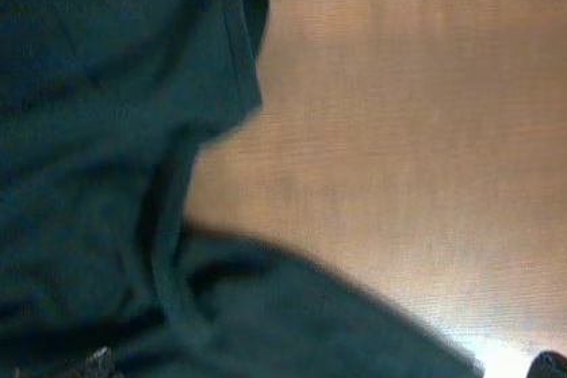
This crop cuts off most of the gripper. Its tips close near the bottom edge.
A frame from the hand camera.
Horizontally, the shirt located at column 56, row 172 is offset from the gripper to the left.
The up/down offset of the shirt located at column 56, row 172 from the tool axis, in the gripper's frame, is 1.4 inches down.
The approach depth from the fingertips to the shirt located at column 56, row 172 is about 9.1 inches.
